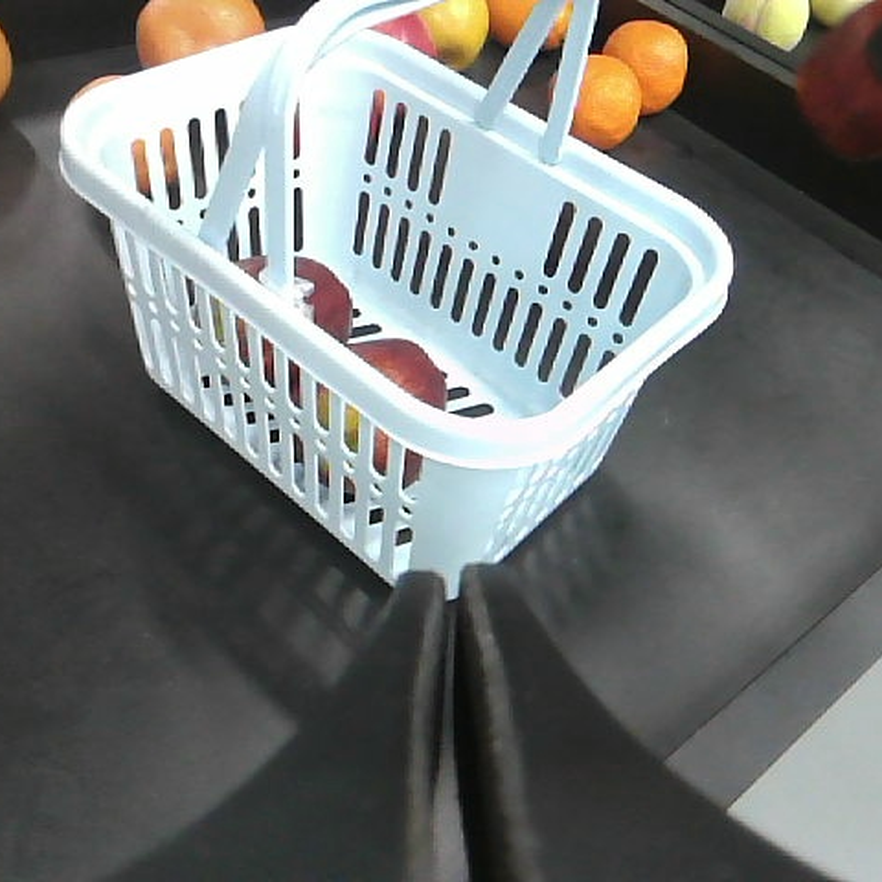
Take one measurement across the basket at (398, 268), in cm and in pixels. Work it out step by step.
Actual size ≈ 24.5 cm
Endpoints: (173, 394), (605, 154)
Size in the image = √((605 - 173)² + (394 - 154)²) = 494 px
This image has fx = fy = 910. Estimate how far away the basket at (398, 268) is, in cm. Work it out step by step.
Depth = focal length · actual size / size in the image = 910 · 24.5 / 494 = 45.1 cm
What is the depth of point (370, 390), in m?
0.314
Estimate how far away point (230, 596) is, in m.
0.416
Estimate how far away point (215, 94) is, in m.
0.448
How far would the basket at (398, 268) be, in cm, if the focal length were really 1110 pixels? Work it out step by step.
Depth = focal length · actual size / size in the image = 1110 · 24.5 / 494 = 55.1 cm
